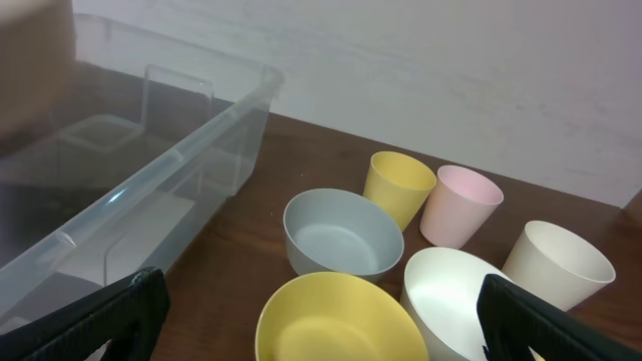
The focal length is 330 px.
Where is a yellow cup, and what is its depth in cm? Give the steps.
Pixel: (397, 187)
Edges: (370, 167), (421, 203)
Apparent size = √((421 − 370)² + (203 − 167)²) = 62 px
True size ≈ 6.7 cm
Distance = focal length × true size ÷ apparent size = 330 × 6.7 ÷ 62 = 35.7 cm
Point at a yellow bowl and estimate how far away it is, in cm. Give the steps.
Pixel: (331, 319)
Edges: (261, 316), (408, 316)
Apparent size = 408 − 261 = 147 px
True size ≈ 11.0 cm
Distance = focal length × true size ÷ apparent size = 330 × 11.0 ÷ 147 = 24.7 cm
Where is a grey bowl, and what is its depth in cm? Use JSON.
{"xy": [344, 240], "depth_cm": 36.4}
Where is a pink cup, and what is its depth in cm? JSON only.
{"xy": [464, 200], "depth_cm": 34.4}
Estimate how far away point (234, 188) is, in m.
0.383
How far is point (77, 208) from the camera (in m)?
0.311
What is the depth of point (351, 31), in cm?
52.7
